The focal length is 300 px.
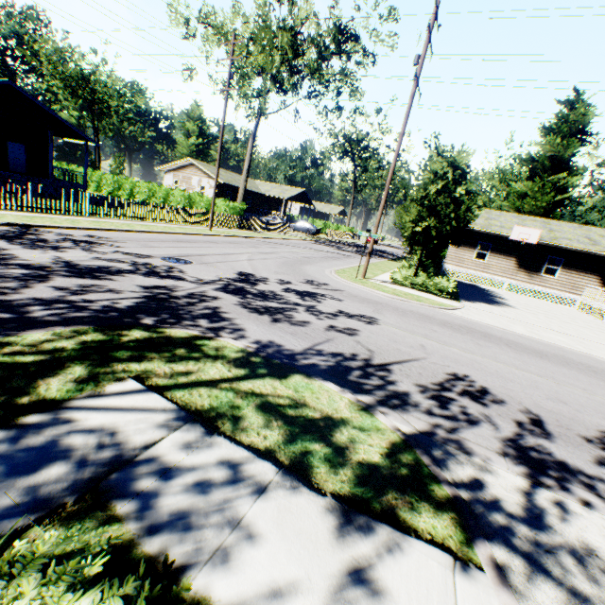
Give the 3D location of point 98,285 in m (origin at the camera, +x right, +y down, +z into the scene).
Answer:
(-4.72, -0.38, 7.02)

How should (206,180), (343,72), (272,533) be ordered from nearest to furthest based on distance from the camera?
(272,533) < (343,72) < (206,180)

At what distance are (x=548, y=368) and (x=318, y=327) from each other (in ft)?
21.2

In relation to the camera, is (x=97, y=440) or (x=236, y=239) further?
(x=236, y=239)

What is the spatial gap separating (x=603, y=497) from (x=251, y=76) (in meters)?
39.2

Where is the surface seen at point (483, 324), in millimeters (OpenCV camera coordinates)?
(6994, 858, 11688)

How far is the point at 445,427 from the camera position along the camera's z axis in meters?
4.49

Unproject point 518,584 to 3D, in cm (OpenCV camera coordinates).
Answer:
(178, 232, 249)

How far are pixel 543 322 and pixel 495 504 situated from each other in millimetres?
15446

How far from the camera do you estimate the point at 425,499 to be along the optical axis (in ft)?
10.0

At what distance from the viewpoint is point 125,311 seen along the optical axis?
5.99 metres

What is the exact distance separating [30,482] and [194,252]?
1170 centimetres

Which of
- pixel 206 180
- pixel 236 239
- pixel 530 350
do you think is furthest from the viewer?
pixel 206 180

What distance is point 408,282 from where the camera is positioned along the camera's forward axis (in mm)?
15969

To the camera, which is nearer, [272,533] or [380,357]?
[272,533]

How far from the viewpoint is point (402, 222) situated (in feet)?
51.6

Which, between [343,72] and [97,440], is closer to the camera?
[97,440]

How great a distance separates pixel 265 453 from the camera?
10.5 feet

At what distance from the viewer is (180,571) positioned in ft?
6.74

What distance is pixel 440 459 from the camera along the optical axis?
3781 millimetres

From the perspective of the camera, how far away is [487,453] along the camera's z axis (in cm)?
412

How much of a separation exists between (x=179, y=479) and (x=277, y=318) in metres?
4.98

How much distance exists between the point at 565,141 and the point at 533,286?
18.4 meters
